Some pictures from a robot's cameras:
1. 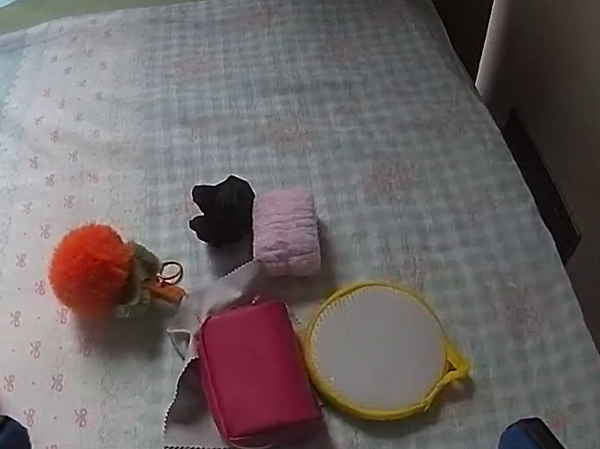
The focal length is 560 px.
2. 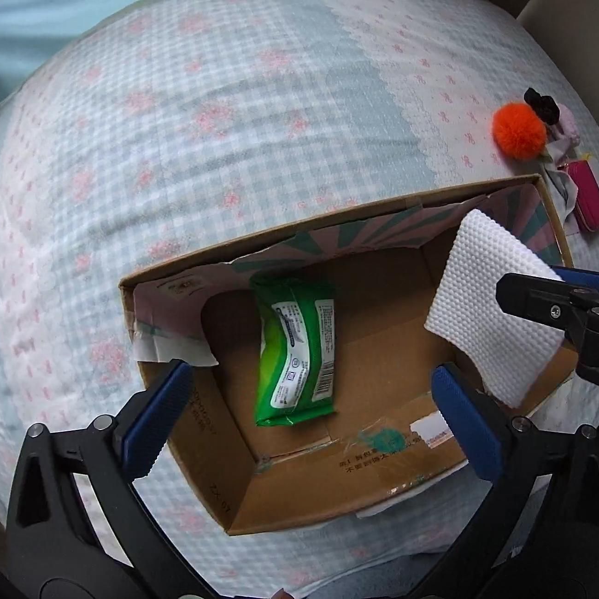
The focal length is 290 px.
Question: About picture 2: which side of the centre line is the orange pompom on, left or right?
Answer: right

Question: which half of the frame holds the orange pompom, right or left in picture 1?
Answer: left

